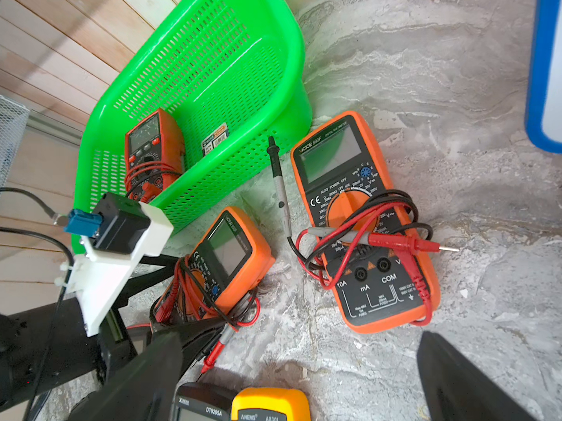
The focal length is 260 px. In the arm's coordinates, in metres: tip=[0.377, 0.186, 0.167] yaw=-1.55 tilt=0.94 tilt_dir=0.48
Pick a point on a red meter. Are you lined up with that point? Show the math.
Red meter: pixel (154, 147)
Going straight down, the gripper lands at: (389, 327)
Offset right in the image: about -0.300 m
Offset up in the image: about 0.209 m
Image right, in the arm's axes = (cos(yaw), sin(yaw)) = (cos(-1.55), sin(-1.55)) = (0.021, -1.000)
Image up, in the arm's axes = (-sin(yaw), cos(yaw)) = (1.000, 0.021)
Move = offset right * image right + offset up * image up = -0.300 * (0.021, -1.000) + 0.209 * (1.000, 0.021) = (0.203, 0.304) m
Target = tip + move = (0.377, 0.186) + (0.203, 0.304) = (0.580, 0.490) m
Length of the move = sqrt(0.203^2 + 0.304^2) = 0.366 m
Lined up (within 0.02 m)? 0.366 >= 0.02, so no
